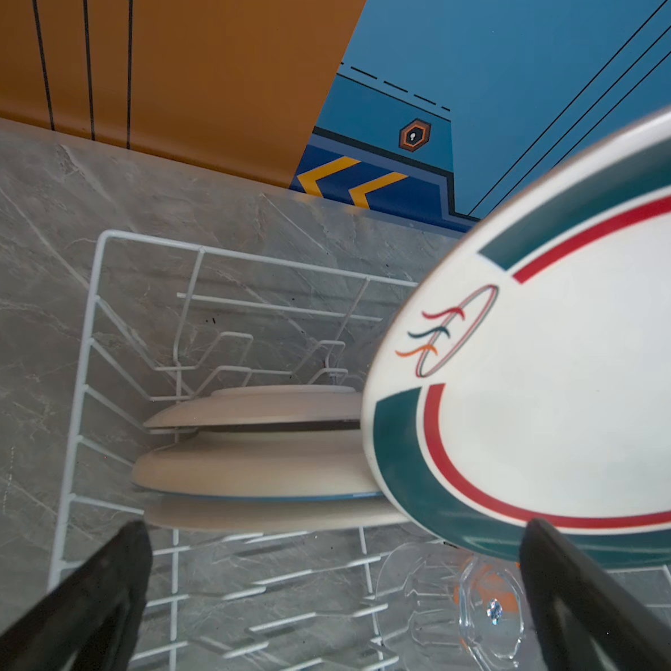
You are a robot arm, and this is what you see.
- If the photo were mistakenly rotated 180 degrees and then flipped left-to-right, which side of centre would the plate @ x=638, y=355 be on, right or left?
- right
- To centre the plate @ x=638, y=355 in a zoomed-in view, which direction should the image itself be dragged, right or left?
- left
